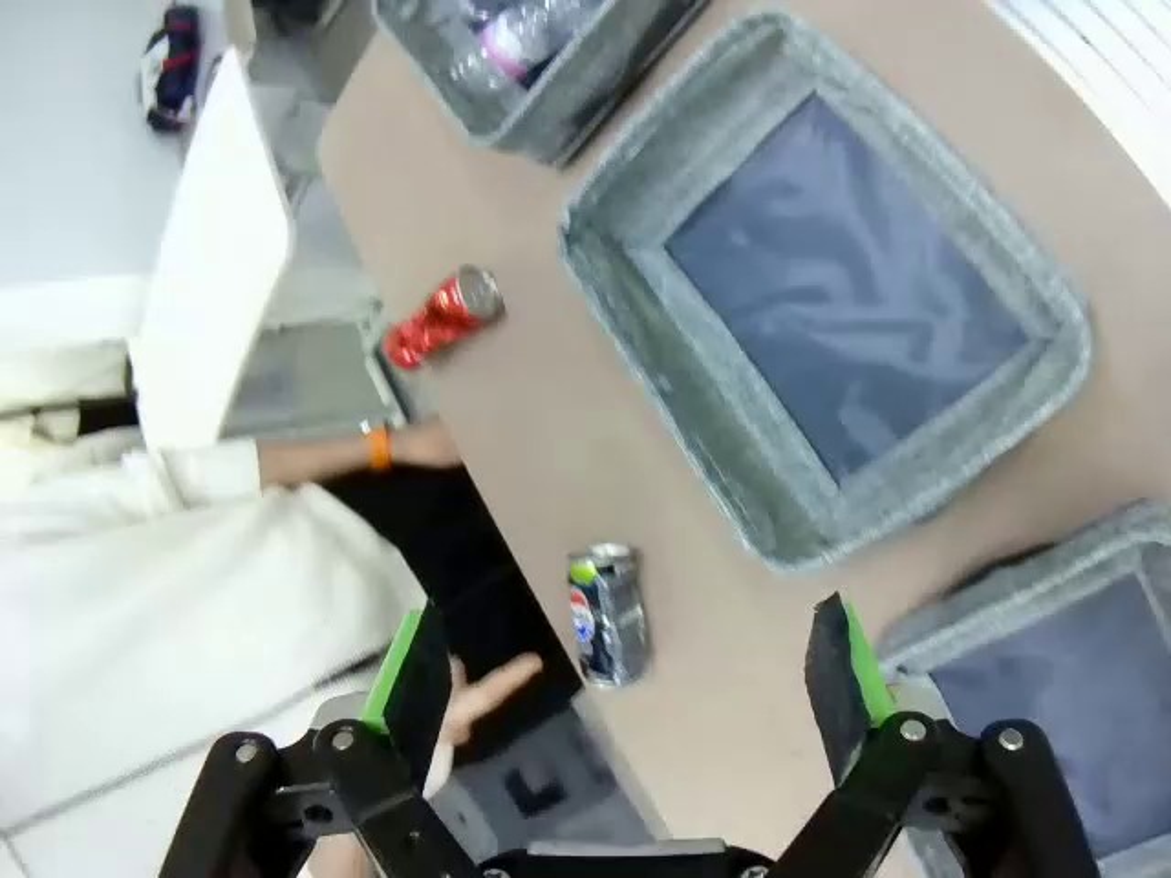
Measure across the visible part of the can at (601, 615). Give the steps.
True size ≈ 5.6 cm
Endpoints: (573, 620), (642, 610)
Size in pixels = √((642 − 573)² + (620 − 610)²) = 70 px
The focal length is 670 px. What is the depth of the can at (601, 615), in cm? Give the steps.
Depth = focal length × true size / size in pixels = 670 × 5.6 / 70 = 53.6 cm
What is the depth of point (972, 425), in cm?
33.8
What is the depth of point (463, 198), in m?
0.603
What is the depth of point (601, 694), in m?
0.584
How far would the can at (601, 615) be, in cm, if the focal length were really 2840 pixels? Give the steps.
Depth = focal length × true size / size in pixels = 2840 × 5.6 / 70 = 227.2 cm
